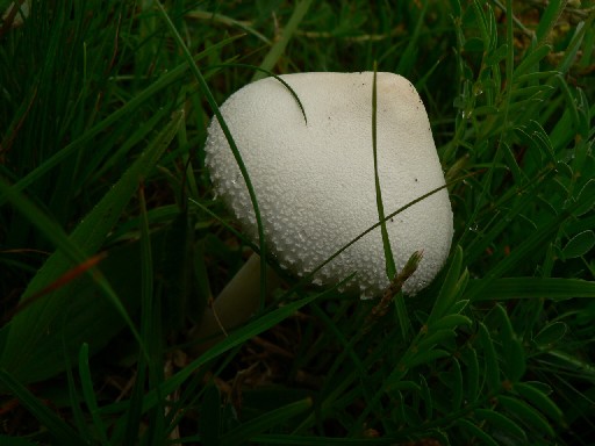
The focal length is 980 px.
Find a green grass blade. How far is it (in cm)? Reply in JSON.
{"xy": [377, 184], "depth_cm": 26.0}
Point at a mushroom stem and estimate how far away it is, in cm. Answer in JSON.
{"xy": [233, 304], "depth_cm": 33.7}
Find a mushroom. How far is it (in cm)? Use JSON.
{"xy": [331, 179], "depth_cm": 27.6}
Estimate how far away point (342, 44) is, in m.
0.440
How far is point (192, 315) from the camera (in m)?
0.348
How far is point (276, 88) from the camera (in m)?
0.296
